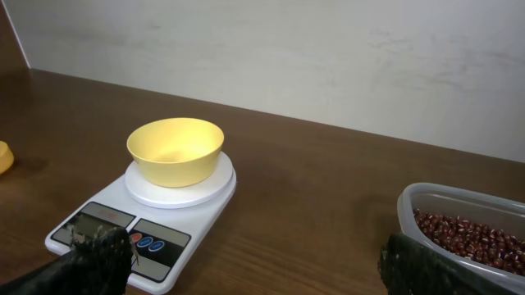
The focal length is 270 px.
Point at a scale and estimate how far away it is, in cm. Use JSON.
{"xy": [166, 215], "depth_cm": 30.7}
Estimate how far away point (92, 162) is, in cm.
43.0
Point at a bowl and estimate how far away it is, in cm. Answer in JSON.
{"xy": [175, 144], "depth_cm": 39.4}
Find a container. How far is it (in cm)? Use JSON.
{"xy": [490, 210], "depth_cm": 28.7}
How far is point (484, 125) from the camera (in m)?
0.513
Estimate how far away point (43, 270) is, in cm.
6.3
